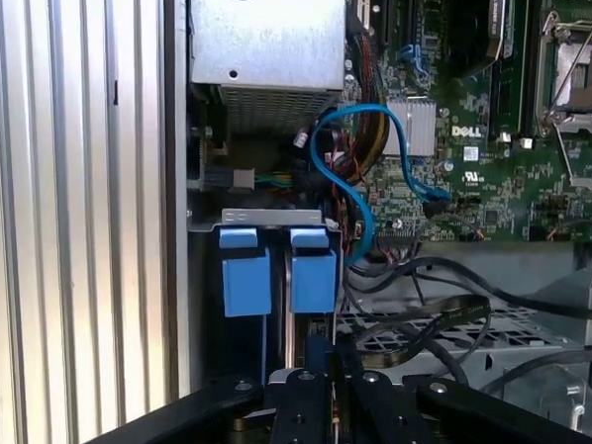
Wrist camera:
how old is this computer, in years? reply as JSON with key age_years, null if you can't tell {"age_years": null}
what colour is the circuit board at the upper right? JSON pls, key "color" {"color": "green"}
In terms of depth, which comes first from the camera: the point at 314,276 or the surface at 73,207? The point at 314,276.
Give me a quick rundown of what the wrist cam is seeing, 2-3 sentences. It's the inside of an opened computer case, with a green circuit board at the upper right and a metal box at the top. Various cables run through the middle and lower right, and there are two blue tabs near the center. The dark gripper shows at the bottom edge, and a ridged pale panel fills the left side.
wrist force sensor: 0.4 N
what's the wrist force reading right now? 0.4 N
